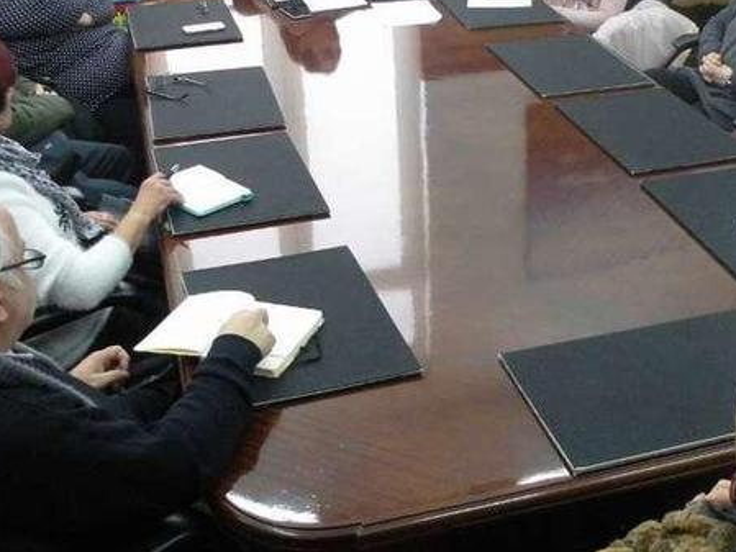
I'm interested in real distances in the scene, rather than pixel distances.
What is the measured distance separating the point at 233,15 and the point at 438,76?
91cm

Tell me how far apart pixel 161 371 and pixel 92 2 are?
184 cm

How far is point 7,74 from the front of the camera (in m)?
2.23

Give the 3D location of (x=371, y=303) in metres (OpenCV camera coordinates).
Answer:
(0.01, 0.04, 1.85)

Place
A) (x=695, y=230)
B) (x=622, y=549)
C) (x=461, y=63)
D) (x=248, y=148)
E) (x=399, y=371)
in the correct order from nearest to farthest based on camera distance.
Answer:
(x=622, y=549) → (x=399, y=371) → (x=695, y=230) → (x=248, y=148) → (x=461, y=63)

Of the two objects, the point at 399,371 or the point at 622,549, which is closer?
the point at 622,549

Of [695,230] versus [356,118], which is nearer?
[695,230]

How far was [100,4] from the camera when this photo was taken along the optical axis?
354 cm

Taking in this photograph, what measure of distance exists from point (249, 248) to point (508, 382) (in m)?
0.62

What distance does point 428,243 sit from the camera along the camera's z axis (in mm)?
2051

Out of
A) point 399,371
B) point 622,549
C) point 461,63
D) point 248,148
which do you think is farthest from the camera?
point 461,63

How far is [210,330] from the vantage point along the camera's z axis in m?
1.76

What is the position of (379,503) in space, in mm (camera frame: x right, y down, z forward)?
(15, 279, 1426)

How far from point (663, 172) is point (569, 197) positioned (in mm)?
236

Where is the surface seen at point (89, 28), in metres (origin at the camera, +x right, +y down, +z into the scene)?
(-0.82, -0.73, 3.47)

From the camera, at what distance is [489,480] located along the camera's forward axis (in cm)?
145

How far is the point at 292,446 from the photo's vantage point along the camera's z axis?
155cm

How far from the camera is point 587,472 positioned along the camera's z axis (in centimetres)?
144

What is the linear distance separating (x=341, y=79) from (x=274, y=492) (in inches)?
63.9

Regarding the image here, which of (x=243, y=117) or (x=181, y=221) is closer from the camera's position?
(x=181, y=221)

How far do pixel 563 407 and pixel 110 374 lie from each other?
2.75 ft

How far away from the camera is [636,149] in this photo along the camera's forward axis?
2.38 m

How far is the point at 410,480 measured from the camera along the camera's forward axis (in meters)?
1.46
